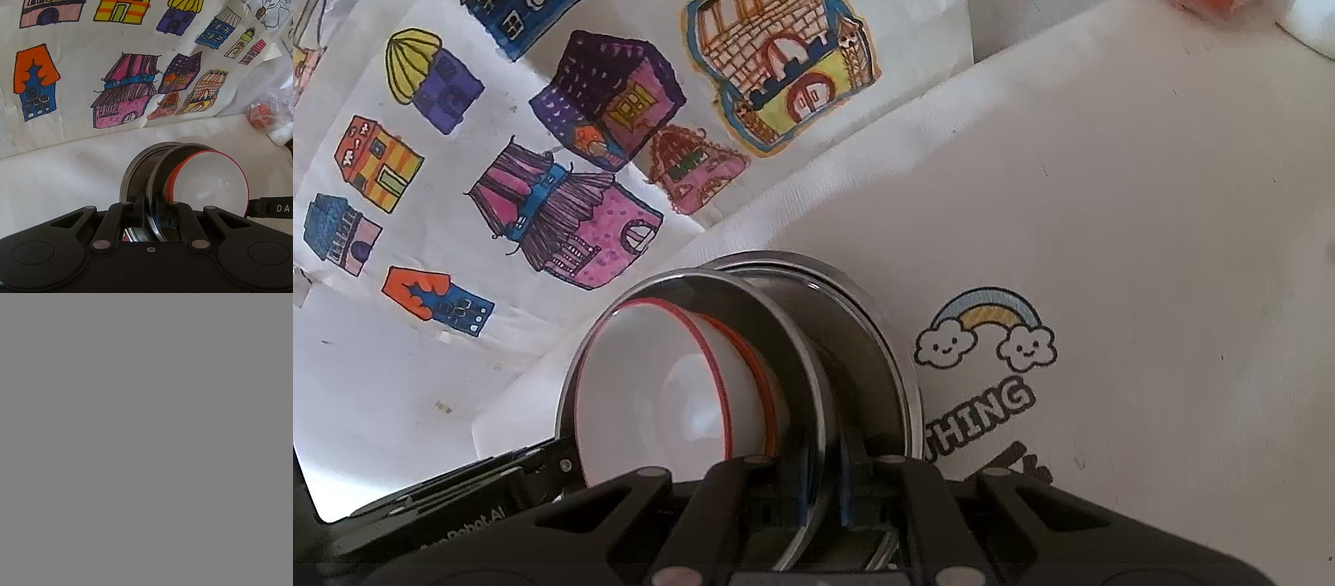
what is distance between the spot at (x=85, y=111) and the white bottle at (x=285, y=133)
Roughly 519mm.
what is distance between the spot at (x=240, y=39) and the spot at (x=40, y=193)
Roughly 314mm.
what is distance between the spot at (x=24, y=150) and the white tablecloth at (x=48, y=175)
Roughly 47mm.
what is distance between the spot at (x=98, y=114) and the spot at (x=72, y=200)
Roughly 103mm.
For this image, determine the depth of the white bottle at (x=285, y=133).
Depth: 377mm.
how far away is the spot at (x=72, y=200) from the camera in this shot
Its depth is about 164mm.
